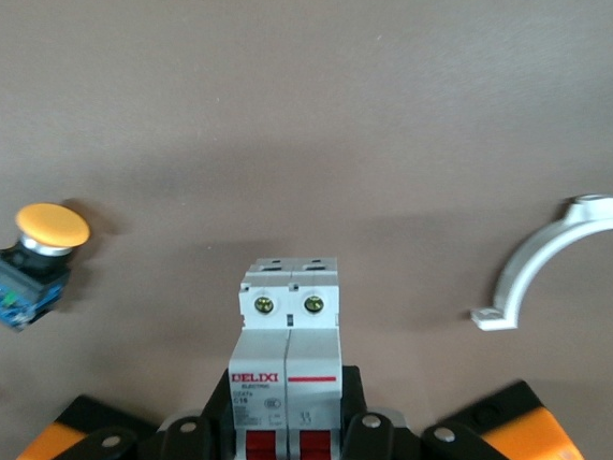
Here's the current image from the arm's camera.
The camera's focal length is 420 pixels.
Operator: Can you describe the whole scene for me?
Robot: A white DELIXI circuit breaker sits at the bottom centre, between the black and orange parts of a gripper. A push button with a rounded cap lies on the left, and a curved, pale arch-shaped piece is on the right. They are all against a plain, greyish-brown surface.
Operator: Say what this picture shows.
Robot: It shows a circuit breaker at a gripper, with a push button and a curved piece lying on a plain surface.
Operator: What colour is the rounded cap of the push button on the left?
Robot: The cap is yellow-orange.
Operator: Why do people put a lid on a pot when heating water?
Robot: A lid keeps the heat in, so the water boils sooner.
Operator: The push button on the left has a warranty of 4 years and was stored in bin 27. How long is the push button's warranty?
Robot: 4 years
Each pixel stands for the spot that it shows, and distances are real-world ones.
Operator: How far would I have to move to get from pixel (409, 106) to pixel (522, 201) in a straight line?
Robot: The distance is about 3.6in.
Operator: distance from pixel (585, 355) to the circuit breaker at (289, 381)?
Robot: Roughly 9.7in in a straight line.
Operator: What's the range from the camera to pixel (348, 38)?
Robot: The depth is 9.4in.
